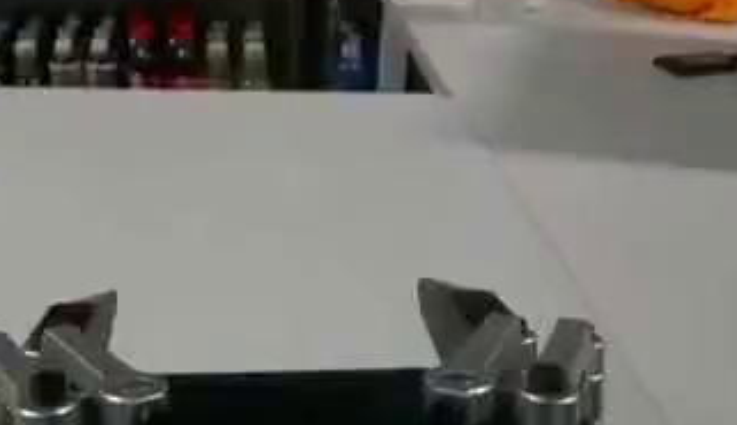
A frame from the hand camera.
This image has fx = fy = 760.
1. How much distance separates the camera from the surface at (515, 88)?
74.1 cm
2. How much distance separates the camera from the surface at (317, 322)?
41.3 cm
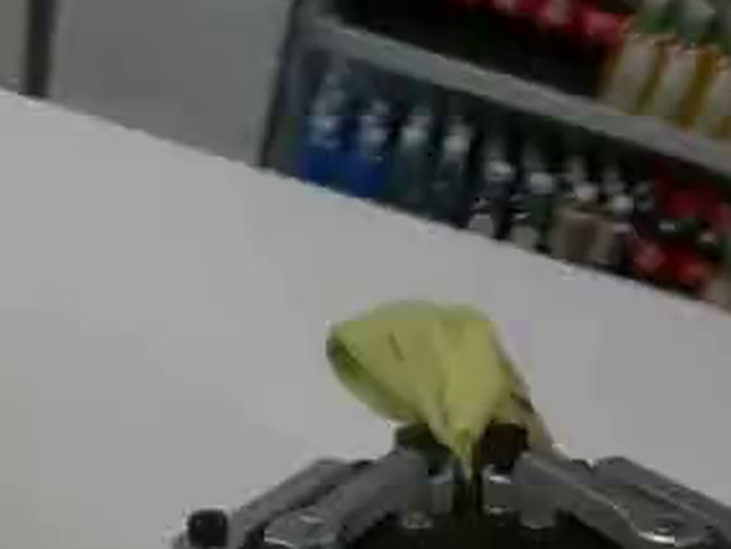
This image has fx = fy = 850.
3. How much distance separates the camera from the surface at (316, 75)?
161.4 cm
4. How much distance separates the camera from the surface at (147, 124)?
207.0 cm
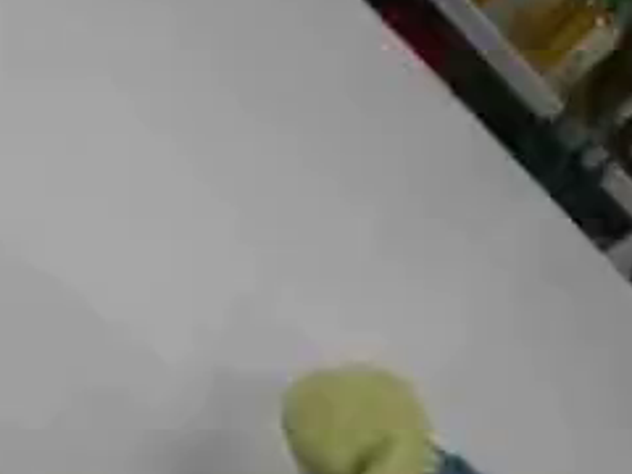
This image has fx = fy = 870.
5. How much distance separates the camera from the surface at (322, 17)?
49.5 cm
6. How much distance separates the camera from the surface at (138, 233)?
24.6 cm
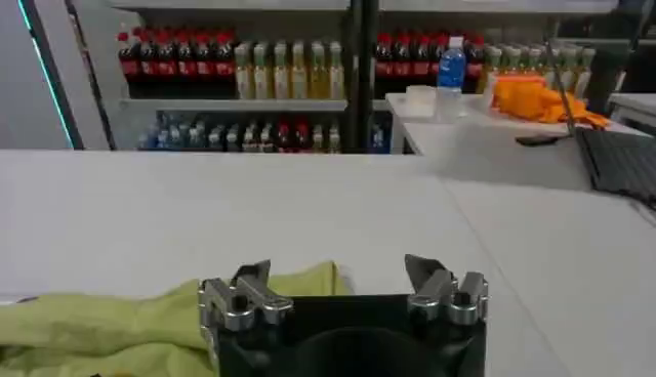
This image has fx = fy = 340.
7. How much distance separates the camera from the surface at (199, 277)?
36.5 cm
8. How much distance separates the camera from the surface at (515, 72)?
134.3 cm
